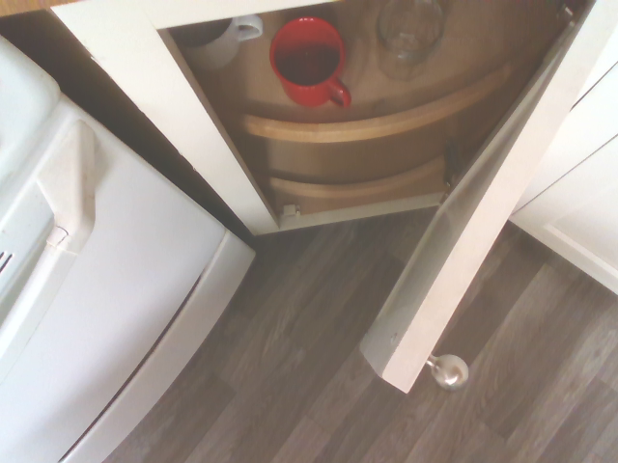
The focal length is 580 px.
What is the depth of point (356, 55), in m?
0.743
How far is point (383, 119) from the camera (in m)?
0.715
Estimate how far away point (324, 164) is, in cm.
104.2
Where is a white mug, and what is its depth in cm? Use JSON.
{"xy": [205, 57], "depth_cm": 73.5}
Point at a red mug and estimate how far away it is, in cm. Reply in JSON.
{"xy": [307, 52], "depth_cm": 74.0}
